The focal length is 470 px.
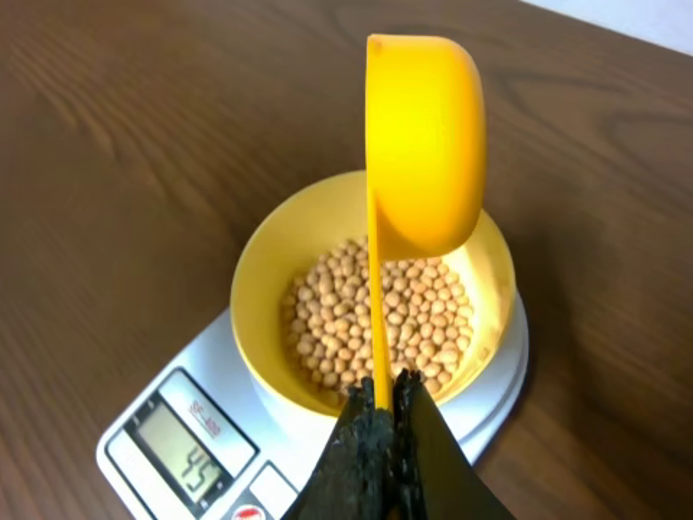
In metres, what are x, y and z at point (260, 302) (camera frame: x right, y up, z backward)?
(-0.039, -0.020, -0.220)

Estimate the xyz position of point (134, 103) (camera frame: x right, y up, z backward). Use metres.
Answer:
(-0.185, 0.138, -0.422)

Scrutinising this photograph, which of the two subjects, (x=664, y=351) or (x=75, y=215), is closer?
(x=664, y=351)

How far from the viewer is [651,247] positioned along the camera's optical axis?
274 mm

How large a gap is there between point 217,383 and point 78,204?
20.9 centimetres

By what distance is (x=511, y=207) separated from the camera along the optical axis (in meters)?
0.305

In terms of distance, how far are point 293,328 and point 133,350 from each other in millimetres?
125

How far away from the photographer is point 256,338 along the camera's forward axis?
0.206m

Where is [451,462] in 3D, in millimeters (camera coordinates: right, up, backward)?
(15, -28, -64)

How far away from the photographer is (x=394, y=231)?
124 mm

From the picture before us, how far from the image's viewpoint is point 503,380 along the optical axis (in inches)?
8.31

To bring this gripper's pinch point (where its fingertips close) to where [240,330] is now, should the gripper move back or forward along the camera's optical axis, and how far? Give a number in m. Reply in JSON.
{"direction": "forward", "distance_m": 0.102}

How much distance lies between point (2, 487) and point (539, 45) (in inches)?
18.87

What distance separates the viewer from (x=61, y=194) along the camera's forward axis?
37.5 cm

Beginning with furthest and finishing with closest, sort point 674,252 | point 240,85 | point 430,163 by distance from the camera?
point 240,85
point 674,252
point 430,163

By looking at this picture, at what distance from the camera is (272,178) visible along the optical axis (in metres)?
0.351

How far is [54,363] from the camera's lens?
0.973 ft

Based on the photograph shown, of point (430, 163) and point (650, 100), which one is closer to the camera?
point (430, 163)

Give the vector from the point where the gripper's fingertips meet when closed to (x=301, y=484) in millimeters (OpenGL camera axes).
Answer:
(-26, -69, -122)

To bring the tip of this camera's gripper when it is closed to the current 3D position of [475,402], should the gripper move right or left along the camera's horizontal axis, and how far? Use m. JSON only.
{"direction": "right", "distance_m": 0.053}

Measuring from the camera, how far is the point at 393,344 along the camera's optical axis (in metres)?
0.213

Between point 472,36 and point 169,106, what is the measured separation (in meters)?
0.272

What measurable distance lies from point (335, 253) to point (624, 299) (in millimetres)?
168

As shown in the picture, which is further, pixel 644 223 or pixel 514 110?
pixel 514 110

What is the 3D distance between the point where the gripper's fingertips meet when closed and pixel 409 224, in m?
0.053

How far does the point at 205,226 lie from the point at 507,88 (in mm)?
255

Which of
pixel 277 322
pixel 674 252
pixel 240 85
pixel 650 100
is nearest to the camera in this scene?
pixel 277 322
